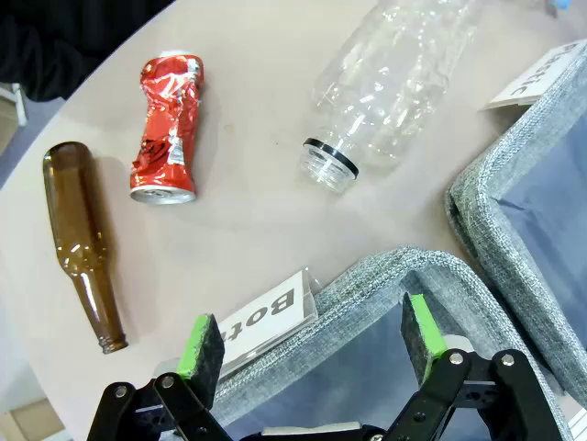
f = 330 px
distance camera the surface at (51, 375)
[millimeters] Maybe 286 millimeters.
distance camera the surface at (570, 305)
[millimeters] Maybe 204 millimeters.
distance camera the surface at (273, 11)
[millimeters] Maybe 280 millimeters.
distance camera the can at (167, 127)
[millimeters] Maybe 239 millimeters.
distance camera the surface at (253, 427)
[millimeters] Maybe 242 millimeters.
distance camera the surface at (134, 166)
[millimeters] Maybe 235 millimeters.
